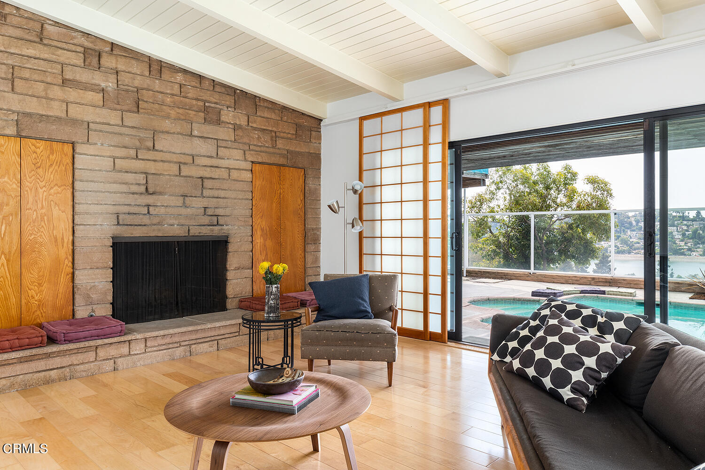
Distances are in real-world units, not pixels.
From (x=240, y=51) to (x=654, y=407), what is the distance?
14.0 ft

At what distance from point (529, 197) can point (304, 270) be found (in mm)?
5351

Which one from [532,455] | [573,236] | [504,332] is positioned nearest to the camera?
[532,455]

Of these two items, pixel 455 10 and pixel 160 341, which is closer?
pixel 455 10

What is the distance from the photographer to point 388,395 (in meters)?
3.20

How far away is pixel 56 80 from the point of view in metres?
3.82

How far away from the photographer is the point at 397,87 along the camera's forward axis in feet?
16.3

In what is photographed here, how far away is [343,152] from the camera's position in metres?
5.68

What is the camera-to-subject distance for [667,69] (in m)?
3.40

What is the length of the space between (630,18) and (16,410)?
500 centimetres

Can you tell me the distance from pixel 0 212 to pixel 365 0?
10.8ft

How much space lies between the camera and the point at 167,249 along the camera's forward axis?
4531 millimetres

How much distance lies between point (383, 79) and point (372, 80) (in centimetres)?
20

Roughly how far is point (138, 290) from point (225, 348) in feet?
3.30

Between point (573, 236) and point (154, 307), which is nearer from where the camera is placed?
point (154, 307)

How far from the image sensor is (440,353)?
4297 millimetres

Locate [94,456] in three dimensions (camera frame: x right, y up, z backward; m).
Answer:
(-1.30, -1.12, -2.28)

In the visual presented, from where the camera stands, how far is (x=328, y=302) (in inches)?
148

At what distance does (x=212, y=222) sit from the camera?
191 inches

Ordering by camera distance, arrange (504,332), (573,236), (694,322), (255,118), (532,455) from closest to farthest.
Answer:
1. (532,455)
2. (504,332)
3. (694,322)
4. (255,118)
5. (573,236)

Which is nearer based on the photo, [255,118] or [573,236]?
[255,118]

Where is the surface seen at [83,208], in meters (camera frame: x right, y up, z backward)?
(-2.35, 0.23, -3.97)

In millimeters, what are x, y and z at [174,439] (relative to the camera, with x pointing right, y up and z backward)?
(-980, -1125, -2496)
